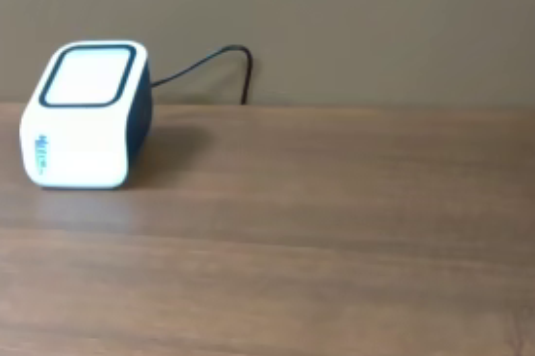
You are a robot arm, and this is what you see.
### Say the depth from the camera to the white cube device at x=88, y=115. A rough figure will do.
Roughly 49 centimetres.

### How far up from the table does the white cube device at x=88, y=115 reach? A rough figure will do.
I'd say 9 centimetres.

